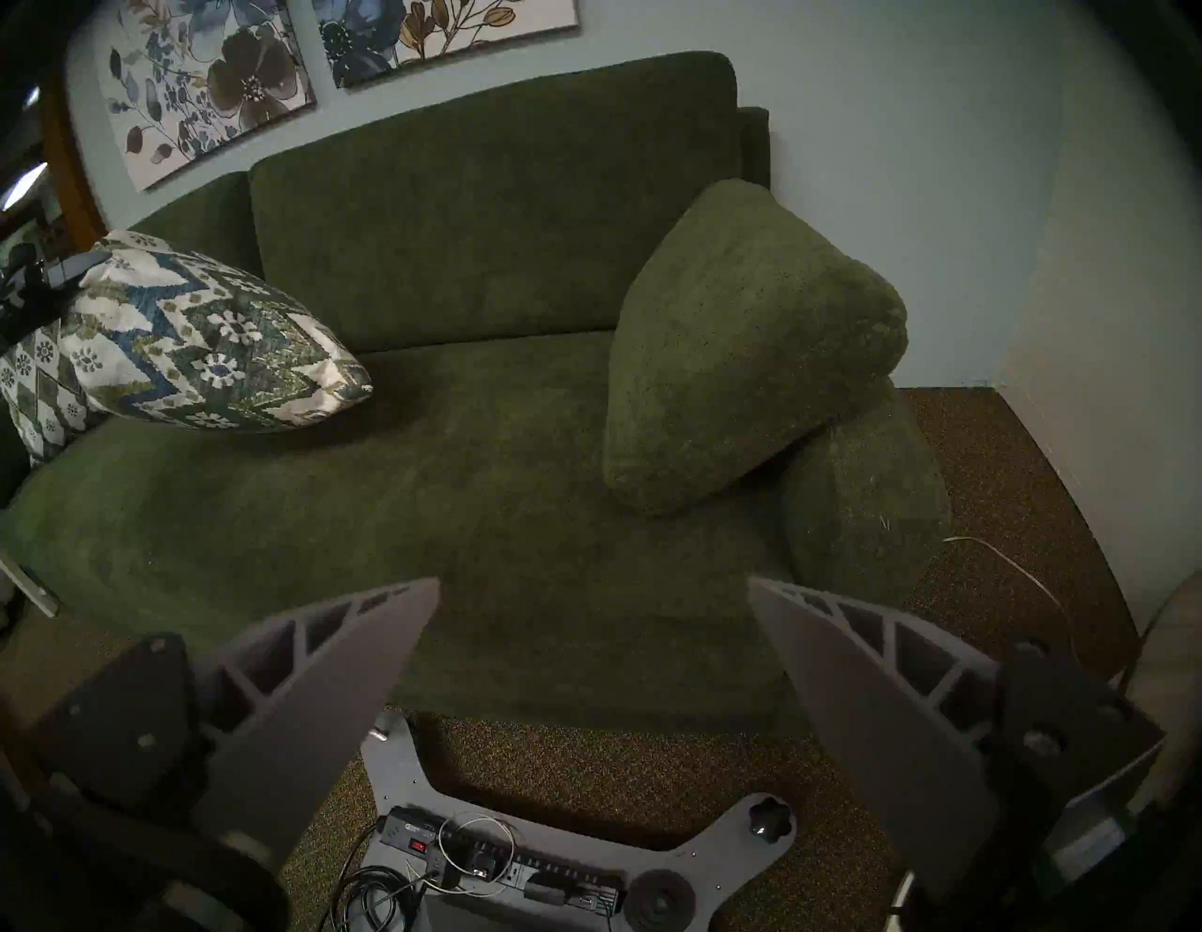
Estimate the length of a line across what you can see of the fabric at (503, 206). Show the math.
Actual size ≈ 43.9 cm
Edges: (484, 91), (526, 334)
Apparent size = √((526 − 484)² + (334 − 91)²) = 247 px
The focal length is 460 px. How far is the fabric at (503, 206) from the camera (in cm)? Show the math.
Depth = focal length × actual size ÷ apparent size = 460 × 43.9 ÷ 247 = 81.8 cm
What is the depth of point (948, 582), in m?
0.885
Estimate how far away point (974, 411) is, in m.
1.241
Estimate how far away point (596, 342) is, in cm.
79.4
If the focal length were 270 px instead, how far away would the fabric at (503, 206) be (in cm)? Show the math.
Depth = focal length × actual size ÷ apparent size = 270 × 43.9 ÷ 247 = 48.0 cm
